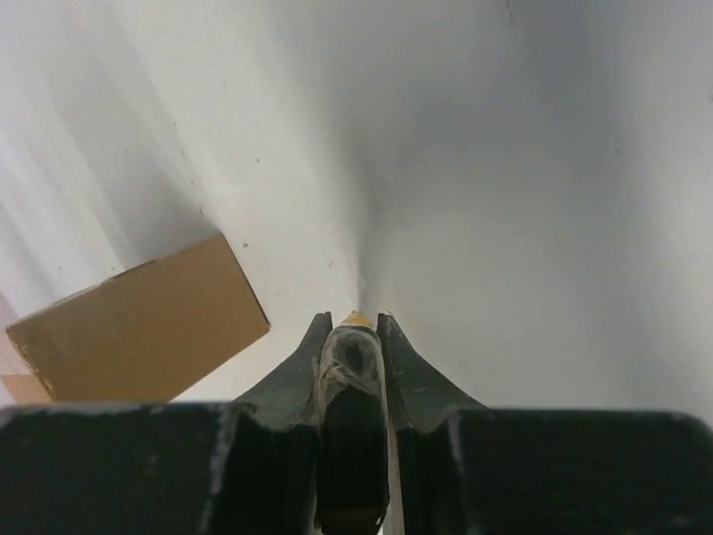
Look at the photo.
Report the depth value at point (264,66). Point (264,66) is at a depth of 6.7 inches.
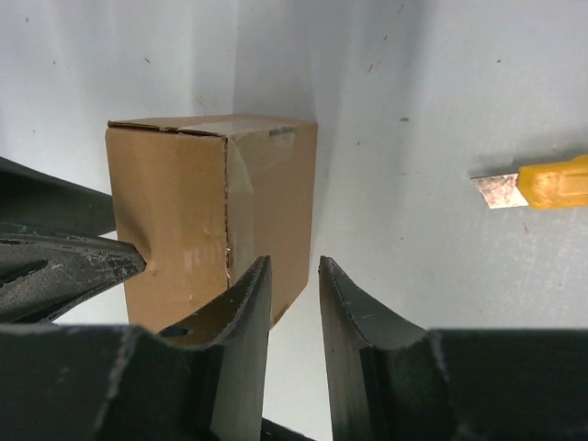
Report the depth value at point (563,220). Point (563,220) is at a depth of 7.1 inches.
